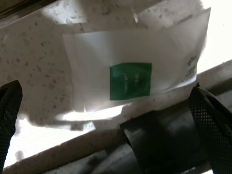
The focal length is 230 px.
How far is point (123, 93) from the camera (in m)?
0.15
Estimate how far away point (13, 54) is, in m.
0.15
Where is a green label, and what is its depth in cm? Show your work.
Pixel: (131, 75)
Endpoints: (110, 81), (150, 81)
Size in pixels = 150 - 110 = 40 px
Physical size ≈ 2.6 cm
Depth = focal length × physical size / size in pixels = 230 × 2.6 / 40 = 14.9 cm
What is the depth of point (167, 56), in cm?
14.0
